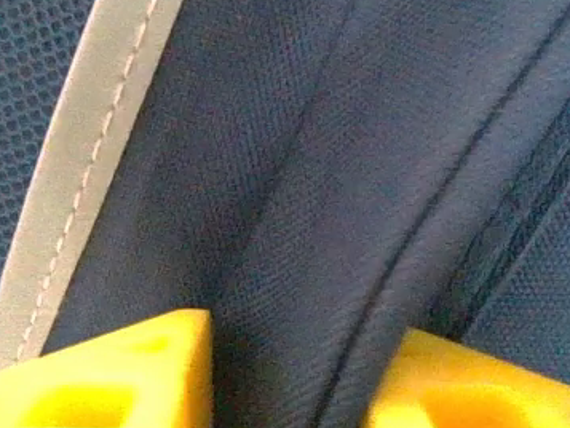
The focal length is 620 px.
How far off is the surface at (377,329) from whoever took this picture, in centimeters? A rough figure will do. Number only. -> 7
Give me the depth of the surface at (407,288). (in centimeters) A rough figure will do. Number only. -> 7
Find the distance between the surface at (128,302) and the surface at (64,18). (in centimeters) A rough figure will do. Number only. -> 5
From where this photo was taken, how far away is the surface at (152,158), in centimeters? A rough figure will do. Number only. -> 10
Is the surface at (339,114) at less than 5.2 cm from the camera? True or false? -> False
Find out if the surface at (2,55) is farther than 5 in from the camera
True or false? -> False
